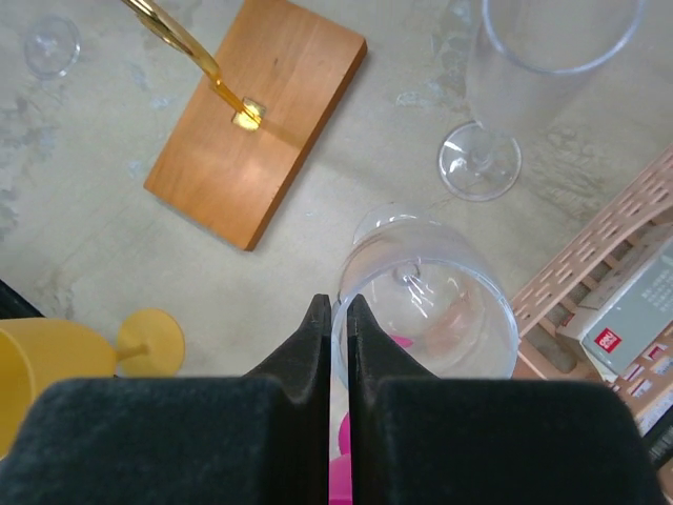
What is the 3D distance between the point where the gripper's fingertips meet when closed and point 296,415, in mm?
105

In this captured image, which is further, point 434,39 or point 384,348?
point 434,39

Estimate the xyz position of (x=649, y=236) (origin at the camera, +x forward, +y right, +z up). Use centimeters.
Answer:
(30.7, 23.0, 1.6)

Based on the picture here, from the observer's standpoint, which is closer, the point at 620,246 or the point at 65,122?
the point at 620,246

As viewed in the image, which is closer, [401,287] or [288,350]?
[288,350]

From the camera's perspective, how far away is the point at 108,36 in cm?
42.1

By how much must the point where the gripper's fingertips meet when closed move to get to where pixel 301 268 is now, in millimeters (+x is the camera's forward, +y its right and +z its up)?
(225, -37, 6)

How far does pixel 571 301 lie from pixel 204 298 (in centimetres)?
32.1

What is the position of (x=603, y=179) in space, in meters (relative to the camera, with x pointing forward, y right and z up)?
(0.333, 0.212, 0.064)

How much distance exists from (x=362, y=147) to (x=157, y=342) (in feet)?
0.873

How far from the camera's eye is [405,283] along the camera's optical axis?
192mm

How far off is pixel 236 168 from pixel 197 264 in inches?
3.91

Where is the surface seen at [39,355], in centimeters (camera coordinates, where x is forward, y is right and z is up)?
(23.7, -17.7, -5.6)

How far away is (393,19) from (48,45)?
363mm

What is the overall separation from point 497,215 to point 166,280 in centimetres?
31.1

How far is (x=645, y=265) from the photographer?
10.80 inches

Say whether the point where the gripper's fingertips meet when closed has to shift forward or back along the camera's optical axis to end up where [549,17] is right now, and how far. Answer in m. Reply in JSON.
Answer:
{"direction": "forward", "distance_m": 0.028}

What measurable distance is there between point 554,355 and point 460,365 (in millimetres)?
205

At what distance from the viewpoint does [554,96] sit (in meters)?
0.165

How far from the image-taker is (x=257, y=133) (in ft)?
1.199

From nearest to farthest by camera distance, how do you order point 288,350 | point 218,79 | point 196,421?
point 196,421 → point 288,350 → point 218,79

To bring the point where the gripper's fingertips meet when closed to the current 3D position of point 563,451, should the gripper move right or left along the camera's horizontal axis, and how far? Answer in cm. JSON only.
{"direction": "right", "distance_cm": 1.8}

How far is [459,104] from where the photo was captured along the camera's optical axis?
1.169 feet

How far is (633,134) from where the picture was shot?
1.085ft

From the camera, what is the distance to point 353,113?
1.221 ft

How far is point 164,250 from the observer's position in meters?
0.400

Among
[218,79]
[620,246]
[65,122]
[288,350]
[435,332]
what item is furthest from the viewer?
[65,122]
